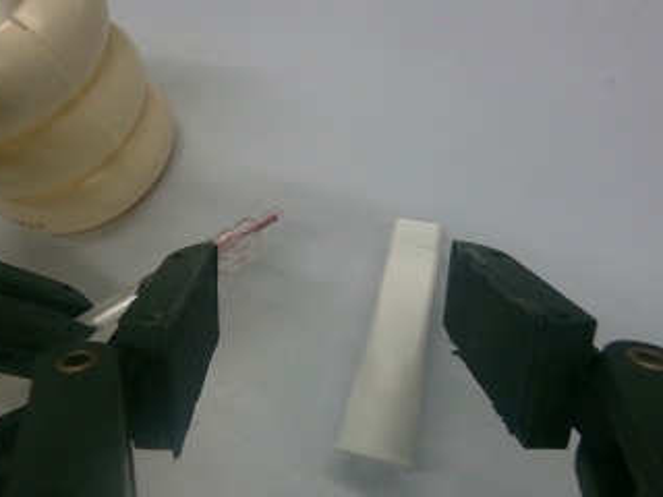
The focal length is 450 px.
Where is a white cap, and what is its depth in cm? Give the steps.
Location: (392, 346)
Endpoints: (373, 458), (427, 221)
Span in pixels = √((427 - 373)² + (458 - 221)²) = 243 px
Real span ≈ 8.6 cm
Depth = focal length · real span / span in pixels = 450 · 8.6 / 243 = 15.9 cm
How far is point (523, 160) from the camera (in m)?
0.20
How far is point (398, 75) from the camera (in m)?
0.24
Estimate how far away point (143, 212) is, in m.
0.23
